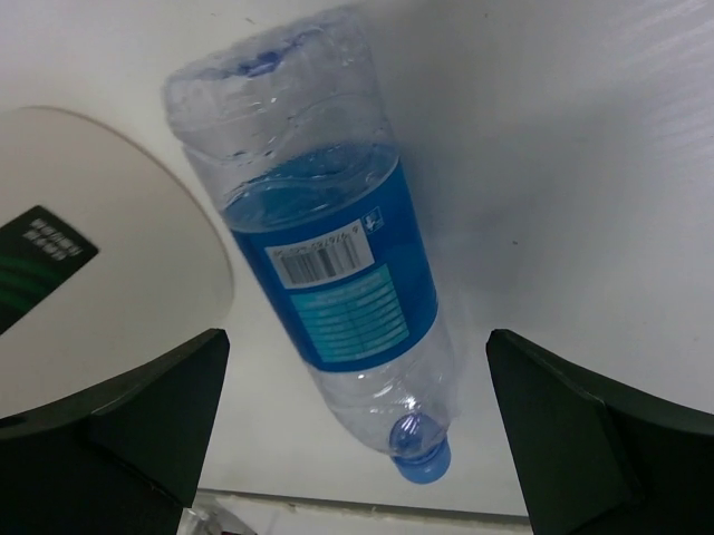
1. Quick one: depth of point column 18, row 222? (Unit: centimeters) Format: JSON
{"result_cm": 15.5}
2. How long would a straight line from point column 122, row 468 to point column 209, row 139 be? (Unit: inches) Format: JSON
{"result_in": 3.3}
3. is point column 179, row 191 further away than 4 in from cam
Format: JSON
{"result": true}
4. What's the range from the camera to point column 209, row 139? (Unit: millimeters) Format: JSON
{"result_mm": 121}
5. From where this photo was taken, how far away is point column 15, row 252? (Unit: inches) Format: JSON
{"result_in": 5.9}
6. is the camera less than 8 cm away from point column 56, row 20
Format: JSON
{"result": false}
